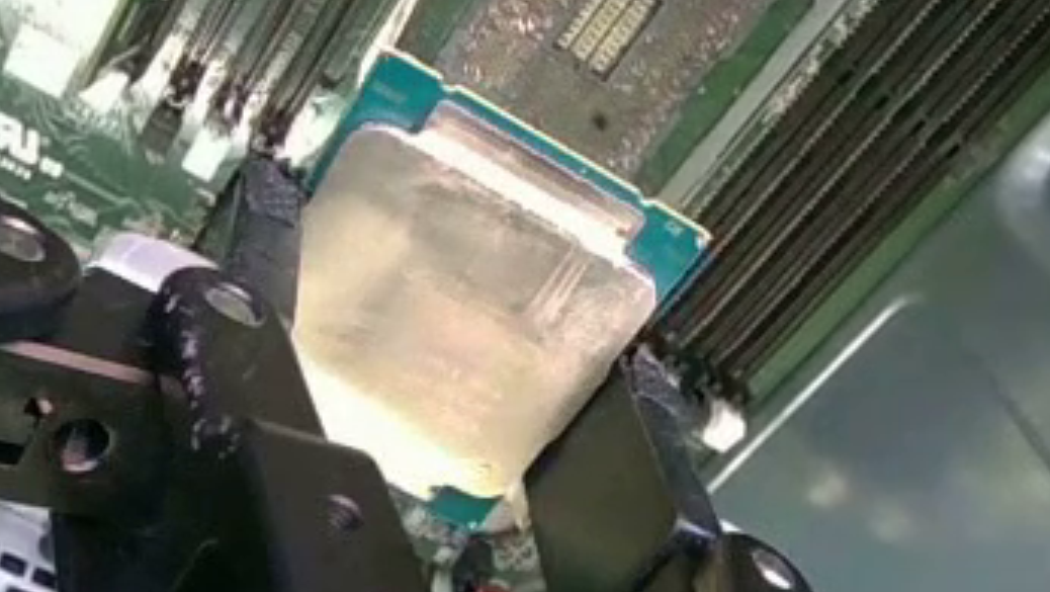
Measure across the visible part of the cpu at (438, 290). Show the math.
Actual size ≈ 4.2 cm
Edges: (303, 209), (595, 384)
Size in the image = √((595 − 303)² + (384 − 209)²) = 340 px
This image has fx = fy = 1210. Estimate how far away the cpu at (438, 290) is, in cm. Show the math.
Depth = focal length × actual size ÷ size in the image = 1210 × 4.2 ÷ 340 = 14.9 cm
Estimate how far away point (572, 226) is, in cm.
13.8
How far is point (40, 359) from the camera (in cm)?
10.1
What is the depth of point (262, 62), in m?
0.247
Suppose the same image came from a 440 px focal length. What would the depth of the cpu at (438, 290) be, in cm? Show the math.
Depth = focal length × actual size ÷ size in the image = 440 × 4.2 ÷ 340 = 5.4 cm
